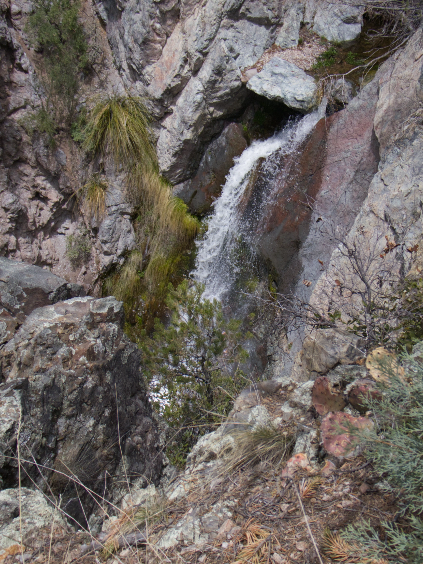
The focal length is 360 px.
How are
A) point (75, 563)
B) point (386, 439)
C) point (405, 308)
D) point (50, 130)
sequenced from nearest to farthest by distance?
point (386, 439), point (75, 563), point (405, 308), point (50, 130)

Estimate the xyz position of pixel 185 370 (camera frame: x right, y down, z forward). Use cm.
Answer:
(-24, 81, 328)

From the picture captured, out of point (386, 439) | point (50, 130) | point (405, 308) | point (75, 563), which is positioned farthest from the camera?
point (50, 130)

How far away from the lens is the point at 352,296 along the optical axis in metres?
3.15

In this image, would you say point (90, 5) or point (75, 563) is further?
point (90, 5)

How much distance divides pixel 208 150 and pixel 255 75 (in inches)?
54.0

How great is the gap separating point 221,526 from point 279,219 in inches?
157

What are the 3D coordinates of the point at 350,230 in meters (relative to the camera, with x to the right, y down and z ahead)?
(1.44, -0.53, 3.67)

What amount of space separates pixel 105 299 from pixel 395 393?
2.40 m

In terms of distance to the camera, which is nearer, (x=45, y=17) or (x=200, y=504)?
(x=200, y=504)

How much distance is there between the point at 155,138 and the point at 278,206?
2.71m

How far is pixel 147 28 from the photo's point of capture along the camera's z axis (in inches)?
217

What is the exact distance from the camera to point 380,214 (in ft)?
11.0

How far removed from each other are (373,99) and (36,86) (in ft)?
17.5

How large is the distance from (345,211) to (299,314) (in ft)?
6.02

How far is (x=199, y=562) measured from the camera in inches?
56.8

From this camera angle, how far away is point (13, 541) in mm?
1632

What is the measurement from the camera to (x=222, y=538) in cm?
151

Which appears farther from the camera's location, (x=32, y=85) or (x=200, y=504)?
(x=32, y=85)

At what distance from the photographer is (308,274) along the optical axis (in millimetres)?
4557

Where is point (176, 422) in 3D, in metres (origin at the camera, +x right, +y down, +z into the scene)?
(-0.30, 1.20, 3.08)

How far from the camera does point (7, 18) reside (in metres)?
5.72

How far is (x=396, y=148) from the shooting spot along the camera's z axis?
11.1ft
